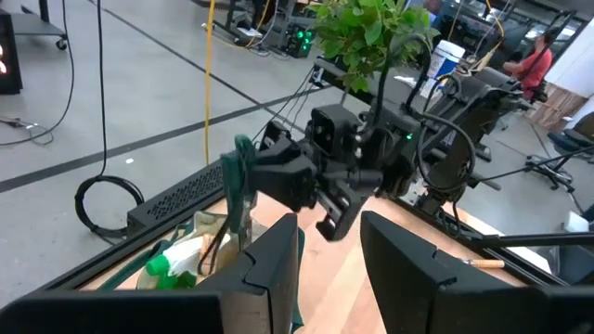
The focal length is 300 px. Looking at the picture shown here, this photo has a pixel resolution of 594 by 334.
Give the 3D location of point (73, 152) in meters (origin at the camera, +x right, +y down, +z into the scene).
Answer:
(-1.273, -0.098, 1.677)

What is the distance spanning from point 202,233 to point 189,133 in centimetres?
207.5

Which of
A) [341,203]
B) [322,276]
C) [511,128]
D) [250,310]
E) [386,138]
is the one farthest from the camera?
[511,128]

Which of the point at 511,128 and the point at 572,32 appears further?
the point at 511,128

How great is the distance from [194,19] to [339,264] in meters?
5.004

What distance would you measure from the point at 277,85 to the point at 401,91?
8.755 ft

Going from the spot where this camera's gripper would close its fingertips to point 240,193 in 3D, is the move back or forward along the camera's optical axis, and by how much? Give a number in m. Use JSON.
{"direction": "forward", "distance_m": 0.191}

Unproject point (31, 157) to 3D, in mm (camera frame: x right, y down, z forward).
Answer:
(-1397, -66, 1547)

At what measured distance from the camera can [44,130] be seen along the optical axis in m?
1.733

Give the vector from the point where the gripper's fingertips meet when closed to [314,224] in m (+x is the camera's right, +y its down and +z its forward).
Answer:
(0.020, 0.092, 0.500)

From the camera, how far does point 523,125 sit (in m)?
5.253

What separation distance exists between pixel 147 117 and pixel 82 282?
209.3 cm

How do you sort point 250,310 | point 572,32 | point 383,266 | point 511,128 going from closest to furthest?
point 250,310 → point 383,266 → point 572,32 → point 511,128

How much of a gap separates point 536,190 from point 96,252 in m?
4.394

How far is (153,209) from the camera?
84.3cm

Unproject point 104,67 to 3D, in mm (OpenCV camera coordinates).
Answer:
(-1674, -882, 2552)

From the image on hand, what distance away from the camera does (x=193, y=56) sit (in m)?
3.453

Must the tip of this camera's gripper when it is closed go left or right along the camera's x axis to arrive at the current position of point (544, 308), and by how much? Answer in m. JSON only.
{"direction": "right", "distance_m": 0.019}

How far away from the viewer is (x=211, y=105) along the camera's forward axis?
2695 mm

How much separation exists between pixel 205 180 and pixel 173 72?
7.698 feet

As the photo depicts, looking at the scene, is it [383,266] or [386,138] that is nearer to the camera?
[383,266]

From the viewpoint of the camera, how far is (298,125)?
9.769 feet

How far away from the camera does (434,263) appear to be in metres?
0.067

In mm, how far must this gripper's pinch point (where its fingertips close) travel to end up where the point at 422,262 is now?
46

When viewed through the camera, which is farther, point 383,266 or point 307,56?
point 307,56

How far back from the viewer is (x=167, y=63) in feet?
9.993

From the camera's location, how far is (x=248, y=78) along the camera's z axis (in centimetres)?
351.9
